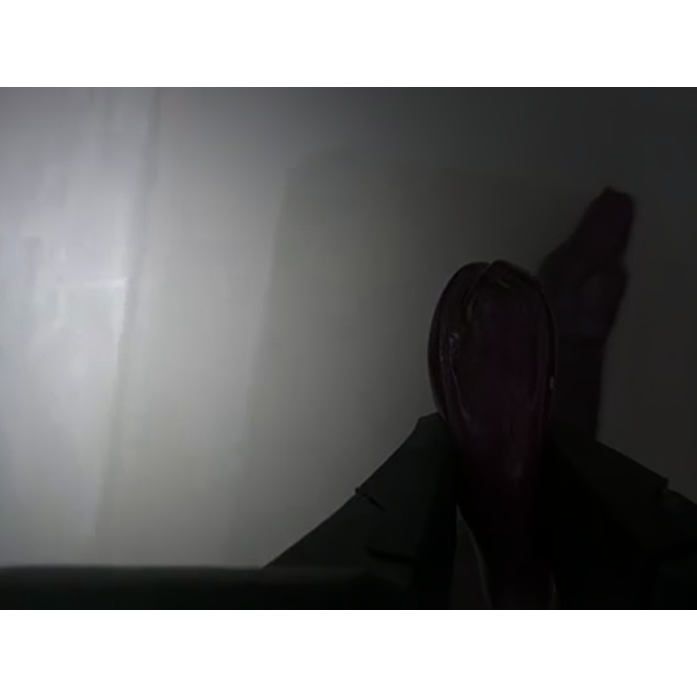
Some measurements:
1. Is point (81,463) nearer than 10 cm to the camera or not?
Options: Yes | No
No
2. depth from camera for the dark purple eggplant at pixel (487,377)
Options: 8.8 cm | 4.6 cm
8.8 cm
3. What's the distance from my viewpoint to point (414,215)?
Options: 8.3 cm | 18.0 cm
18.0 cm
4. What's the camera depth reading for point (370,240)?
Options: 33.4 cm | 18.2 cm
18.2 cm
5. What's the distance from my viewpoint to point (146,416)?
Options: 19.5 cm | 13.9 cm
19.5 cm
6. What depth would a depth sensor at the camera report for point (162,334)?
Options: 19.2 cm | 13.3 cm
19.2 cm
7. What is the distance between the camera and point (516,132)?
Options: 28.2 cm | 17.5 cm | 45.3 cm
17.5 cm
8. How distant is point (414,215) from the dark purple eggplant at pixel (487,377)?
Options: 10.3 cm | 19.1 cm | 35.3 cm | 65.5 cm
10.3 cm
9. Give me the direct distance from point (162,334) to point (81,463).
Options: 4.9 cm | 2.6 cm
4.9 cm
